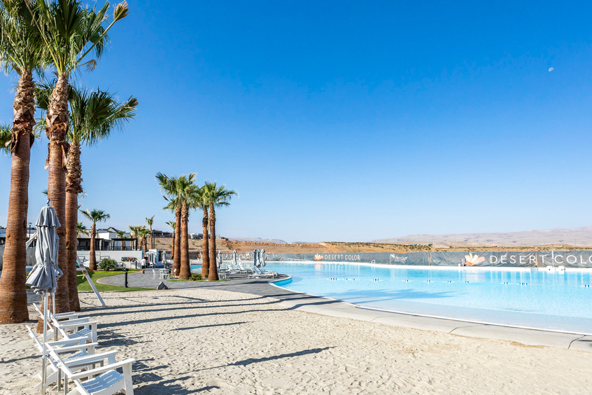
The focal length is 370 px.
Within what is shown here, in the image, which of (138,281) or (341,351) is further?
(138,281)

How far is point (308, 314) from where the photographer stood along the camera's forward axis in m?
12.8

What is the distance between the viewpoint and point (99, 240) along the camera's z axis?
64834 millimetres

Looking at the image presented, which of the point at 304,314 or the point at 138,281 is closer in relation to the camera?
the point at 304,314

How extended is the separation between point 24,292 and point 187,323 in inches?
175

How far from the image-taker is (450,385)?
5.72 metres

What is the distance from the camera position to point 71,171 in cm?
1292

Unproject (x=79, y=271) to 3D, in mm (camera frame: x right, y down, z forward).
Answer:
(-19610, 6722, 34309)

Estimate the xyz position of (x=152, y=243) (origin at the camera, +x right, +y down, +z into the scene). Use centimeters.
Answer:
(-2868, 926, 7548)

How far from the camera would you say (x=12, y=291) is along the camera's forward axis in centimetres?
1022

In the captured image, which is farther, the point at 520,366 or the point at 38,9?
the point at 38,9

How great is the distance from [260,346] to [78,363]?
403 centimetres

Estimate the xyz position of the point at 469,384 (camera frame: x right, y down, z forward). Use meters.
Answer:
(2.74, 2.95, 5.75)

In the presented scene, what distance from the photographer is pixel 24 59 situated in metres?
10.7

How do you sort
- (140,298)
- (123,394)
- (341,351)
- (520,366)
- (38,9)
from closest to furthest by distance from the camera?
(123,394), (520,366), (341,351), (38,9), (140,298)

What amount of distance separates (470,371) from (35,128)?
651 inches

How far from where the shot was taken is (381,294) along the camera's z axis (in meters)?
20.1

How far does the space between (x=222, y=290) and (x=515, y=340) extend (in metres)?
14.3

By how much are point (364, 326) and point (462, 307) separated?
7114mm

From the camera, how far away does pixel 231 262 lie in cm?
4301

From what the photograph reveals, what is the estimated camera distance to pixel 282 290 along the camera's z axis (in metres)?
19.5

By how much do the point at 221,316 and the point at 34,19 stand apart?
390 inches

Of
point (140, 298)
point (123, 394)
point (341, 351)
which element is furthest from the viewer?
point (140, 298)
